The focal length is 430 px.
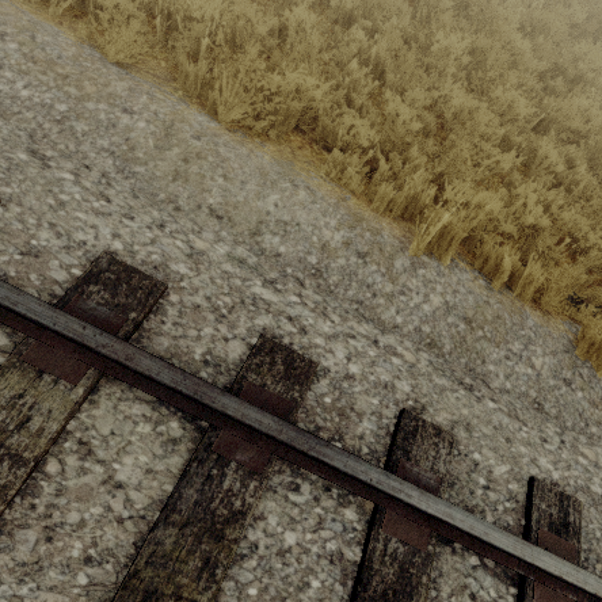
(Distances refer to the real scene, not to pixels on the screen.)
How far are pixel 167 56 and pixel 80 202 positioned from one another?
7.75 feet

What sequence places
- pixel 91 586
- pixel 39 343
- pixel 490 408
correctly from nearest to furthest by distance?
pixel 91 586, pixel 39 343, pixel 490 408

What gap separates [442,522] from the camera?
2325 mm

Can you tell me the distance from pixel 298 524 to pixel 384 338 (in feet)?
4.14

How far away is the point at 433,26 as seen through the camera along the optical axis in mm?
5039

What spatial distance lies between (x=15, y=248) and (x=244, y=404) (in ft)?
4.89

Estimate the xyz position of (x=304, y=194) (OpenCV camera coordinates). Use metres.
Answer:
(0.04, -0.85, 3.41)

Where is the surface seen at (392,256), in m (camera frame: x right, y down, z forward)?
(0.74, -0.36, 3.39)

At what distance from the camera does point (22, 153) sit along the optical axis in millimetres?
2770

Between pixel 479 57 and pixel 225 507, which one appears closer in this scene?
pixel 225 507

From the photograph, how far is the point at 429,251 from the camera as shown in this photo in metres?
3.69

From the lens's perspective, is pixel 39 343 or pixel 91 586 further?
pixel 39 343

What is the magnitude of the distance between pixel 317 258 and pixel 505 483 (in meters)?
1.95

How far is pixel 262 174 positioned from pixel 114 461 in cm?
216

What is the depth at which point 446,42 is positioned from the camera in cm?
498

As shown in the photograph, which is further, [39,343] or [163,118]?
[163,118]

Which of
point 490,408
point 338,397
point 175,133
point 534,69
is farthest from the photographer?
point 534,69

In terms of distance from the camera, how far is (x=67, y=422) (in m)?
2.20

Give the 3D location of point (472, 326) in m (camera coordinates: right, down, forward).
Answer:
(1.38, 0.19, 3.34)

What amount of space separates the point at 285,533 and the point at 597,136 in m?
6.29

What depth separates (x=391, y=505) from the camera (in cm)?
241

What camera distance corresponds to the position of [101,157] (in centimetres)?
302

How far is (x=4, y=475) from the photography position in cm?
205
